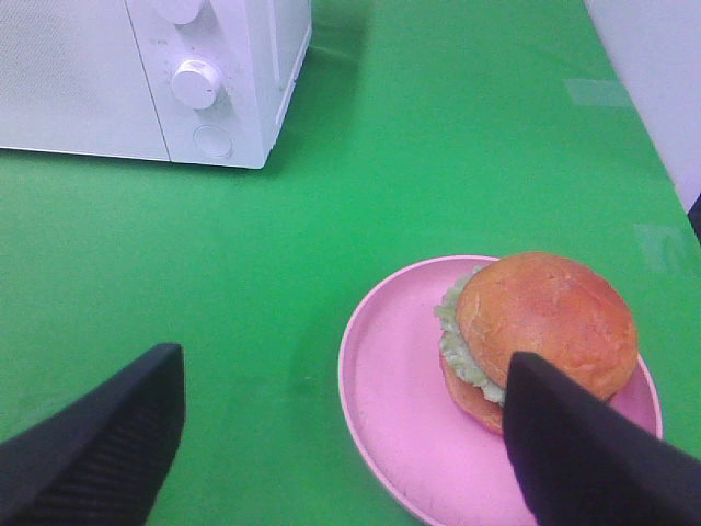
Determine how far the end effector tips are from the burger at (542,328). Answer: 22.1 centimetres
What's the distance between the gripper's fingertips and the pink plate at (383,384)? Answer: 27.0 centimetres
